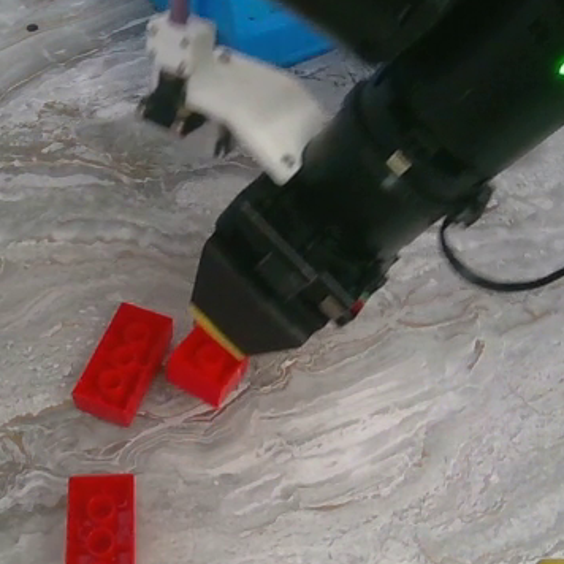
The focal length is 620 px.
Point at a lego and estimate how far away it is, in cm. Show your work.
Location: (121, 371)
Edges: (97, 416), (151, 312)
Size in pixels = √((151 - 97)² + (416 - 312)²) = 117 px
Physical size ≈ 6.6 cm
Depth = focal length · physical size / size in pixels = 620 · 6.6 / 117 = 35.0 cm
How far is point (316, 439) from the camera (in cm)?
34.2
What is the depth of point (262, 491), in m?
0.326
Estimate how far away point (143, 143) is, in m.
0.455
